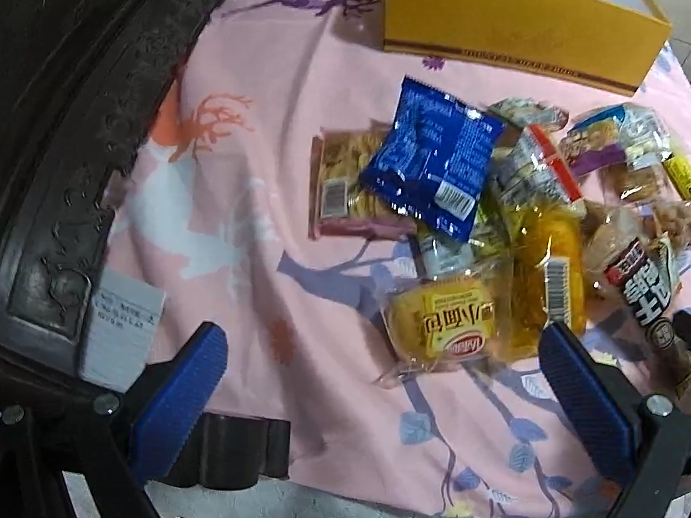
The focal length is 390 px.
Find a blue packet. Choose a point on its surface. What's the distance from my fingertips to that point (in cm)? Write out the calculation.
Where the fingertips would meet: pixel (380, 315), depth ≈ 13.1 cm
Blue packet: pixel (428, 167), depth ≈ 27.6 cm
Ahead = object depth − fingertip depth = 27.6 − 13.1 = 14.5 cm
Right of the fingertips ≈ 3.5 cm
Down from the fingertips ≈ -6.9 cm
Straight-line distance = √(ahead² + right² + down²) = √(14.5² + 3.5² + (-6.9)²) = 16.4 cm
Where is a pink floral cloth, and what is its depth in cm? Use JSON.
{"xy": [289, 60], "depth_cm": 41.4}
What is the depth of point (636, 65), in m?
0.36
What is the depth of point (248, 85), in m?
0.39
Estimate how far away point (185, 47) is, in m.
0.35
